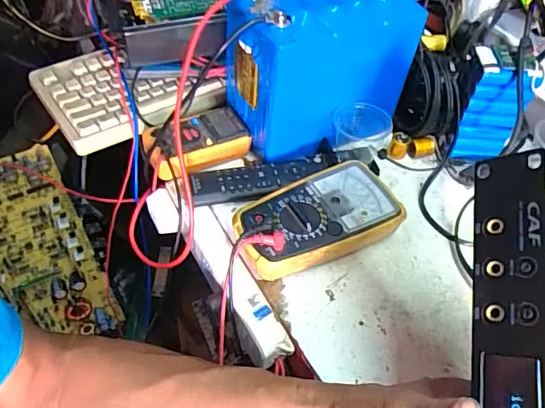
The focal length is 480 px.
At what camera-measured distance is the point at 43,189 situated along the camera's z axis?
26.18 inches

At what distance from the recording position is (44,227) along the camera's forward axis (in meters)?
0.69

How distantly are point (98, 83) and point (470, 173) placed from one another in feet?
1.51

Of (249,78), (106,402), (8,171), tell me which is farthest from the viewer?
(8,171)

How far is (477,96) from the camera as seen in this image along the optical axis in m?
0.53

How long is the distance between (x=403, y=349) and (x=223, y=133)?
300 millimetres

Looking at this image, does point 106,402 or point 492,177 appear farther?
point 106,402

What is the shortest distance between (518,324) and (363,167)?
275 millimetres

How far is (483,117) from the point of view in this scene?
0.55 meters

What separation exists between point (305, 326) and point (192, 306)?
434 mm

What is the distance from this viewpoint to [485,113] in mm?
546

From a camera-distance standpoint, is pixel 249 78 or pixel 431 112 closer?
pixel 249 78

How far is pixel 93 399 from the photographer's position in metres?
0.40

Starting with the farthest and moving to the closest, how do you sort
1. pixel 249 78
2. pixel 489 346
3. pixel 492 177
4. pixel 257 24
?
pixel 249 78
pixel 257 24
pixel 492 177
pixel 489 346

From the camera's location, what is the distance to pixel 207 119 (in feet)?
1.85

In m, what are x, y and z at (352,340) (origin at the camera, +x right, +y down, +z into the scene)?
(0.072, 0.122, 0.435)

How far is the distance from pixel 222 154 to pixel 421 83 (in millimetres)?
277

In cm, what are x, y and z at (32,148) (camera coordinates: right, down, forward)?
(-31.7, -7.3, 64.1)

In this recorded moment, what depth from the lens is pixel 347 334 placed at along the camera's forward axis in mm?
438

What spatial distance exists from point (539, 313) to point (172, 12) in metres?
0.48

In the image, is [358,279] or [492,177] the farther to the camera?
[358,279]

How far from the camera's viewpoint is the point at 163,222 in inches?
20.73

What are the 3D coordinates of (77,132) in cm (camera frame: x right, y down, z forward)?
(-21.8, -8.0, 54.3)
